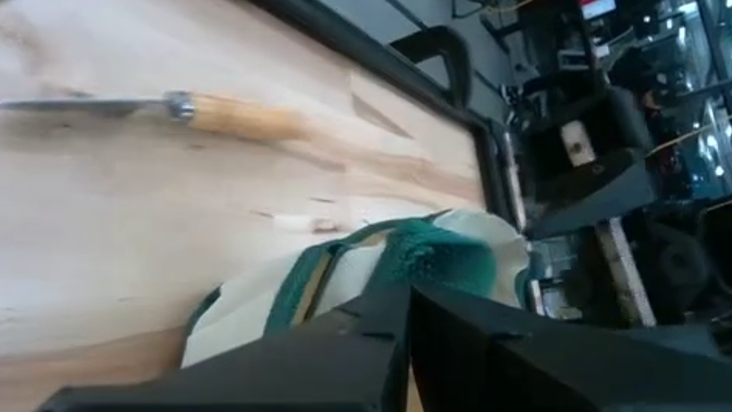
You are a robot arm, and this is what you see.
- Tell me the distance between pixel (8,141) and pixel (239,51). I need it in cm. No need to be exact. Answer in JSON.
- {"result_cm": 15}
- Tell me the distance between pixel (647,99) and pixel (666,27). I need it in cm. No need to be exact. Answer in JSON.
- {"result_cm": 104}
- Tell me the distance between pixel (41,386) and pixel (344,112). I need it in cm. No need to be exact. Answer in JSON.
- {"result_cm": 28}
